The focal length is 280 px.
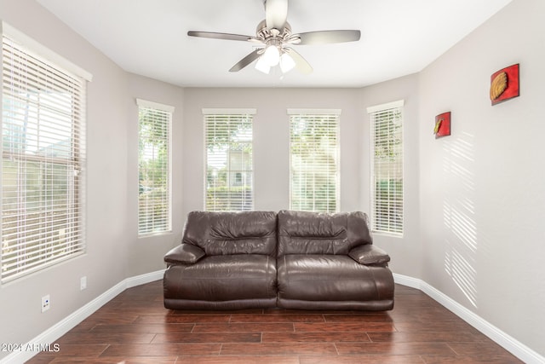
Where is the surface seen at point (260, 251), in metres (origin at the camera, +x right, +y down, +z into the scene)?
(-0.15, 0.88, 3.45)

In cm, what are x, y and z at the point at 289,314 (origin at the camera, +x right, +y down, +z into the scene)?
(18, 136, 282)

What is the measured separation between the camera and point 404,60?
10.9 feet

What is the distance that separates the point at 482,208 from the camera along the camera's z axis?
2557 millimetres

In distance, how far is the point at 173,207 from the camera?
414 centimetres

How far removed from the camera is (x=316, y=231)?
3516mm

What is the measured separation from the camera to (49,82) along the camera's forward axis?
244cm

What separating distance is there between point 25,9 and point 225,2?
5.12 ft

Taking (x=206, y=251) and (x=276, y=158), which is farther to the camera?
(x=276, y=158)

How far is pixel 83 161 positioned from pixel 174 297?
1.70 metres

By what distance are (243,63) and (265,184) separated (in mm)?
2044

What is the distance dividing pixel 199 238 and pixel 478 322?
9.89 ft

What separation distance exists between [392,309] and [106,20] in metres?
3.93

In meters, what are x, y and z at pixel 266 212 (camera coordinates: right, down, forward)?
(-0.09, 0.41, 3.68)

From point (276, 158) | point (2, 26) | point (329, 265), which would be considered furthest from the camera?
point (276, 158)

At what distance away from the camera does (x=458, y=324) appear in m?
2.66

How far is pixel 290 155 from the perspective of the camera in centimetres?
431

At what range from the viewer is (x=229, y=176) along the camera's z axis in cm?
431

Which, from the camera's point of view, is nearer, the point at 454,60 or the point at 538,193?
the point at 538,193

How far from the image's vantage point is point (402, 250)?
3.80m

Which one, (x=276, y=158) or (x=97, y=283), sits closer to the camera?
(x=97, y=283)

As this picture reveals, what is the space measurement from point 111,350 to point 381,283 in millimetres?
2495

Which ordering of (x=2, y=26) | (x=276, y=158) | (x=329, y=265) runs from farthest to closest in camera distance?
1. (x=276, y=158)
2. (x=329, y=265)
3. (x=2, y=26)
